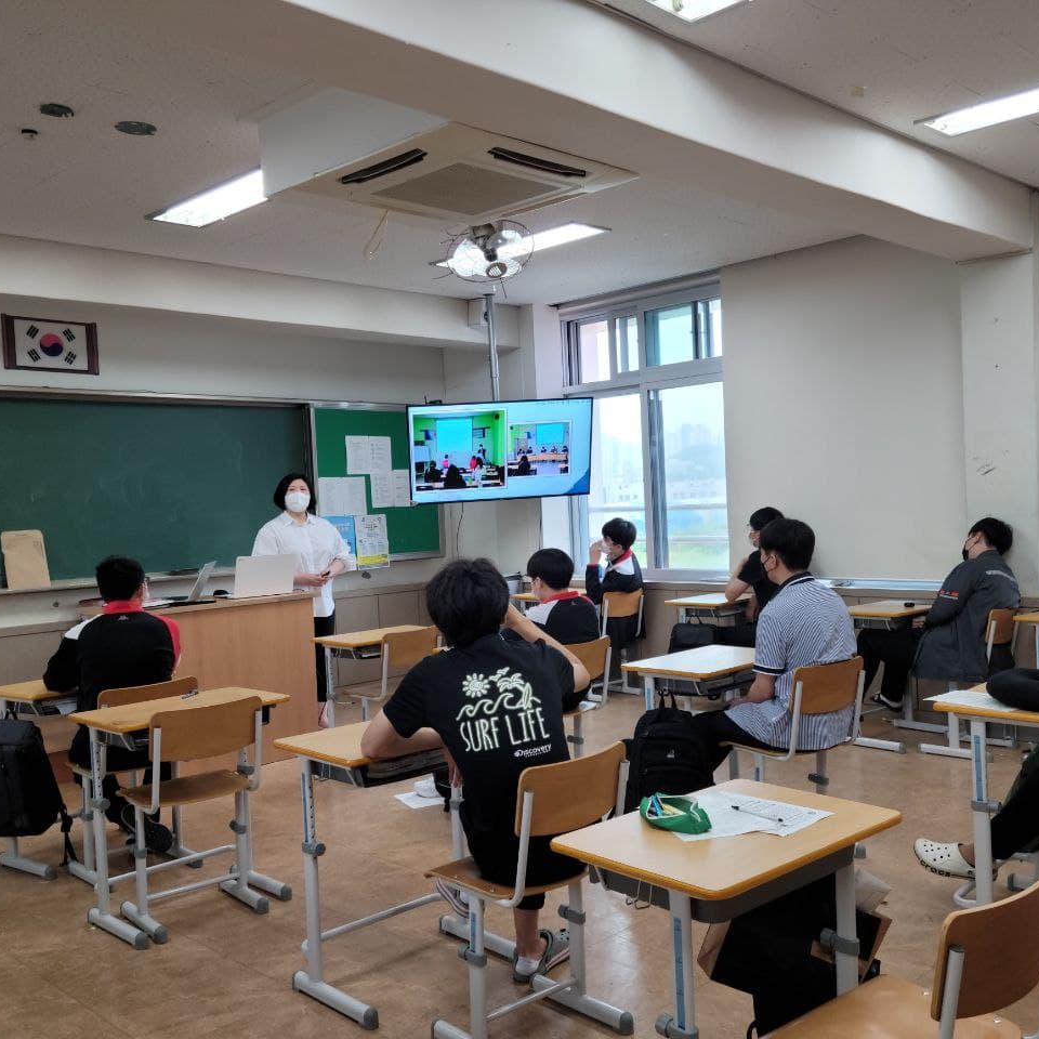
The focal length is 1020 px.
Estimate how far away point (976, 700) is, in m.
3.324
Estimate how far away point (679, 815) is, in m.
2.125
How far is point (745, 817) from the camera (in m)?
2.150
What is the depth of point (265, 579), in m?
5.914
